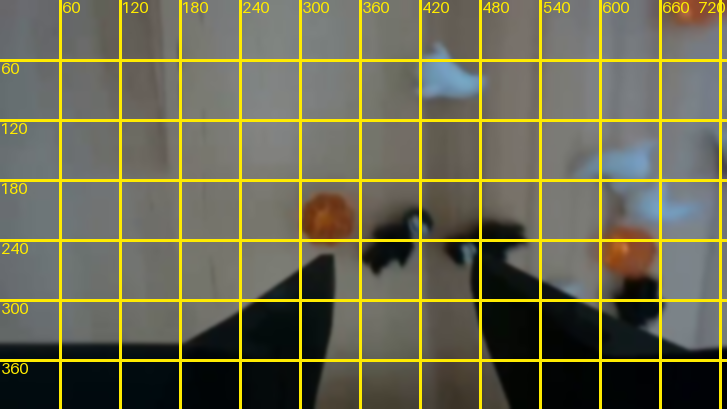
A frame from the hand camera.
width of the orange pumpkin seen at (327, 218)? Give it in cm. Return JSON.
{"answer_cm": 2.2}
